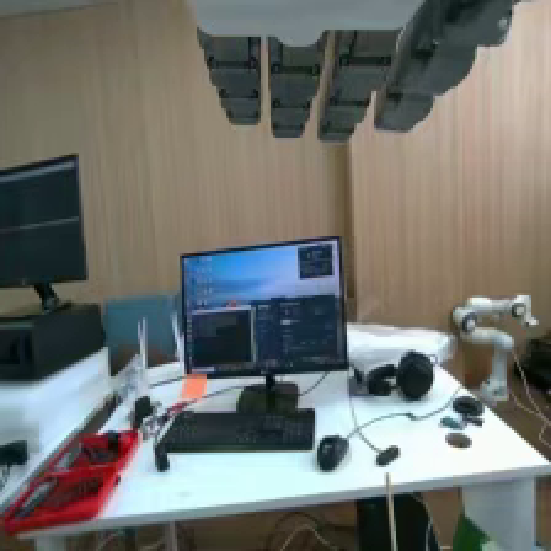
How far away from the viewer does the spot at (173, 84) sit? 279.2 centimeters
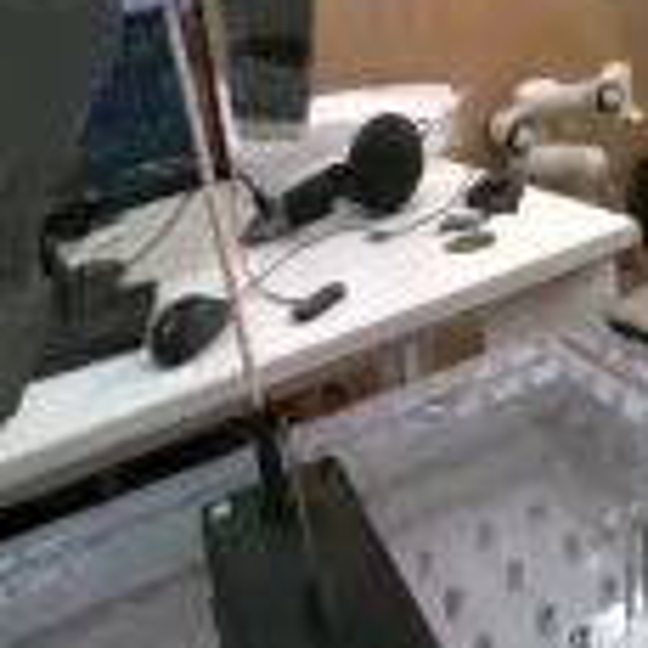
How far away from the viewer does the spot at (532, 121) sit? 261.0 centimeters
